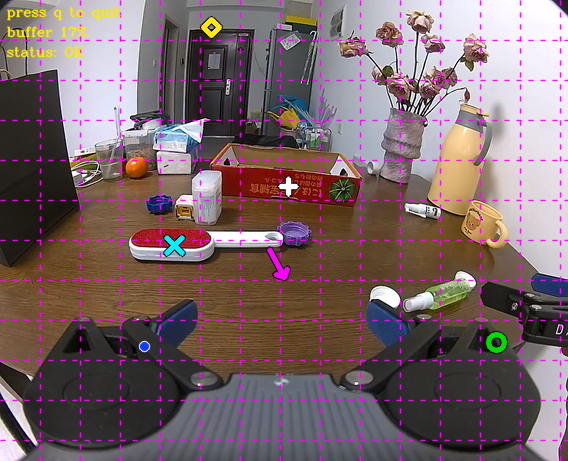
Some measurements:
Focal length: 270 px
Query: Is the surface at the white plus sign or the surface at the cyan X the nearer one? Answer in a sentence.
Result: Between the surface at the white plus sign and the surface at the cyan X, the one that comes first in depth is the surface at the cyan X.
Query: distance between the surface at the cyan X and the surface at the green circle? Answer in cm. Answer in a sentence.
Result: The vector from the surface at the cyan X to the surface at the green circle has a length of 37.1 cm.
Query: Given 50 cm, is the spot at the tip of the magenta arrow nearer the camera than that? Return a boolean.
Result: True
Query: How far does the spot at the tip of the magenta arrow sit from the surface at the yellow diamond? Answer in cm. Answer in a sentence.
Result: The distance from the surface at the yellow diamond to the spot at the tip of the magenta arrow is 506.4 cm.
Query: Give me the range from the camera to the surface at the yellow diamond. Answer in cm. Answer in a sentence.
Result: The camera is separated from the surface at the yellow diamond by 350.7 cm.
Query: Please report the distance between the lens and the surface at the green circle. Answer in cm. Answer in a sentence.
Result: Relative to the camera, the surface at the green circle sits at a depth of 6.6 cm.
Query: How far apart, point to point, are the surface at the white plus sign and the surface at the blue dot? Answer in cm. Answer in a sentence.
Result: The surface at the blue dot lies at a distance from the surface at the white plus sign of about 51.9 cm.
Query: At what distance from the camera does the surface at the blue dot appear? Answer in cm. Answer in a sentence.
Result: The surface at the blue dot appears at a camera distance of 7.1 cm.
